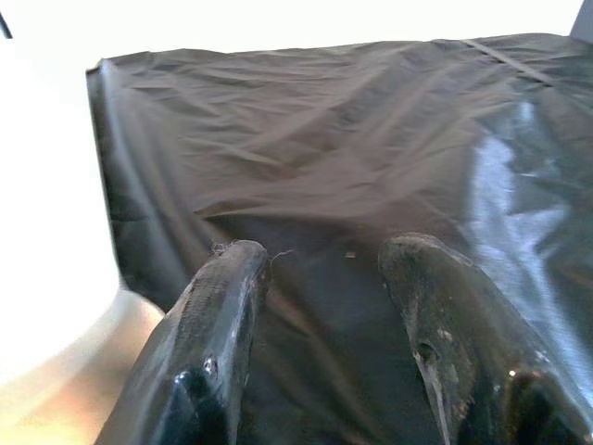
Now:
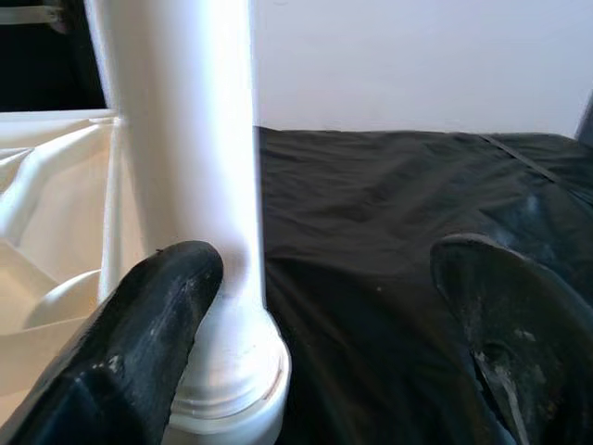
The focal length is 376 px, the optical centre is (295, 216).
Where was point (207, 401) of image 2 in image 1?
out of view
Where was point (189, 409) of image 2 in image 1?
out of view
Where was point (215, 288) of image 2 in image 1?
on the gripper
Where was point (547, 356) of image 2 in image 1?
on the gripper
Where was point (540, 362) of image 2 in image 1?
on the gripper
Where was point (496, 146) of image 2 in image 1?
[480, 50]
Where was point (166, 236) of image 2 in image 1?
moved
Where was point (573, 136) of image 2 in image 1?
[568, 34]
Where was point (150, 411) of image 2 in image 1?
on the gripper
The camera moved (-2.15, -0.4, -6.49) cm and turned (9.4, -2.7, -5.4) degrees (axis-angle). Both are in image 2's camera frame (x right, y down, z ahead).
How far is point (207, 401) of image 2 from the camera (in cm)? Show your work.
In image 1: out of view, so can't triangulate
Depth by eye ≈ 11.3 cm
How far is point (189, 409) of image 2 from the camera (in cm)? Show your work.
In image 1: out of view, so can't triangulate
Depth by eye ≈ 11.1 cm
